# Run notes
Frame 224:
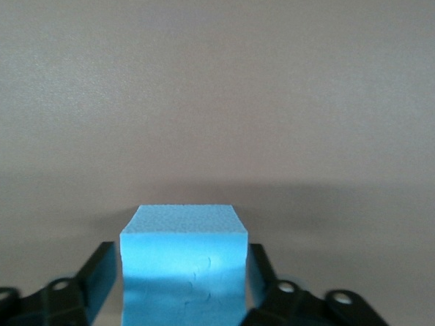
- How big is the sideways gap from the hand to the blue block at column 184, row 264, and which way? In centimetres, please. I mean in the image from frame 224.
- 0.2 cm to the right
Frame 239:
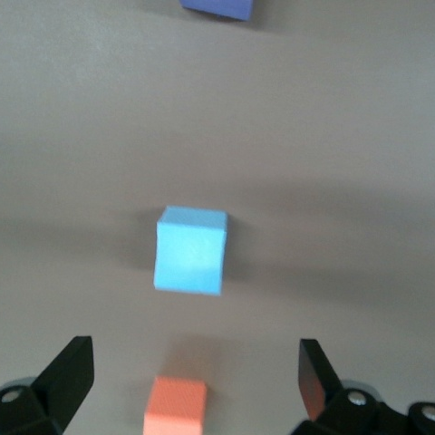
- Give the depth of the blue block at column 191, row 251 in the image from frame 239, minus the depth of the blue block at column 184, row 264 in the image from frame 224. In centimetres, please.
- 17.8 cm
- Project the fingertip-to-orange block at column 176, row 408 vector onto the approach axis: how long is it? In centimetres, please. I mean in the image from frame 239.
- 19.5 cm
